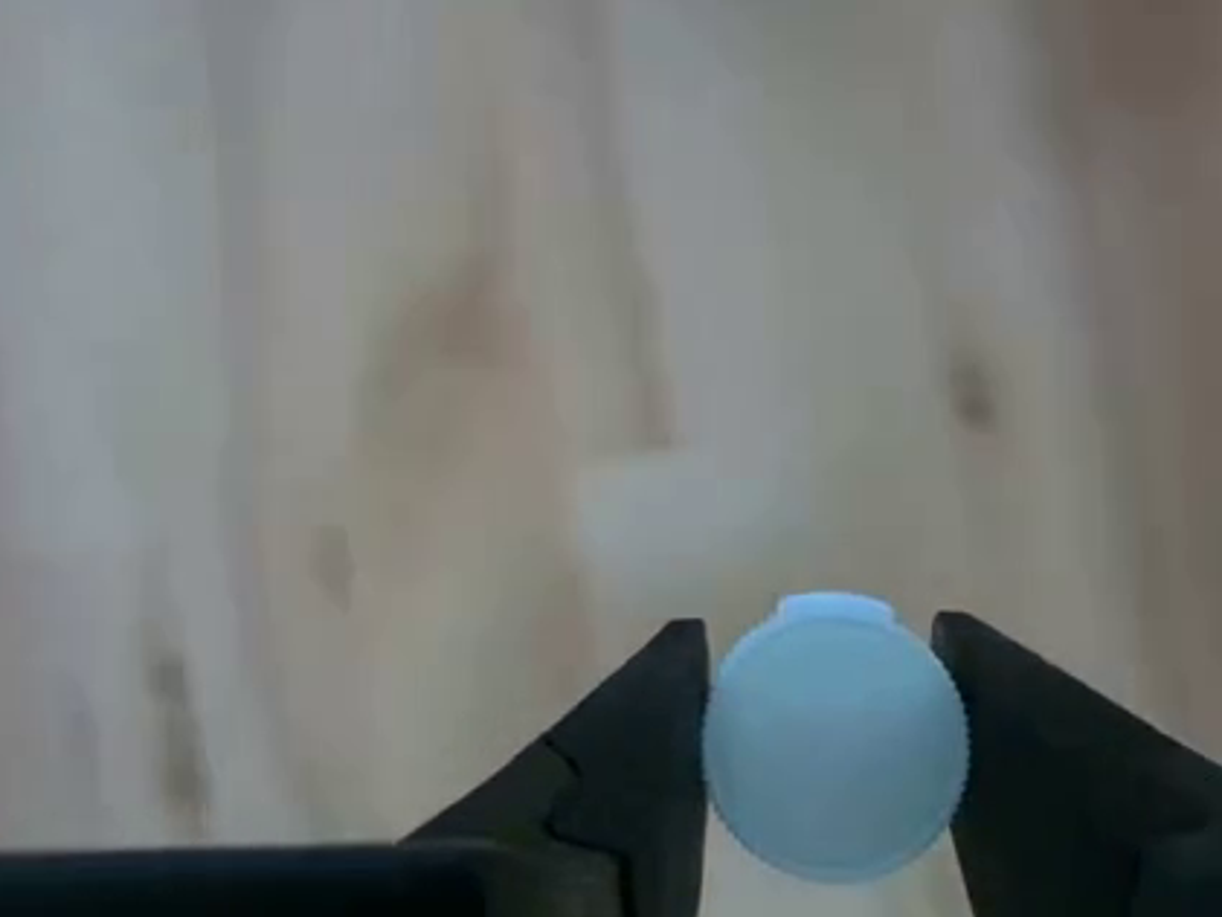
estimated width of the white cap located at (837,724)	26 millimetres
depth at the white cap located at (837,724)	90 millimetres
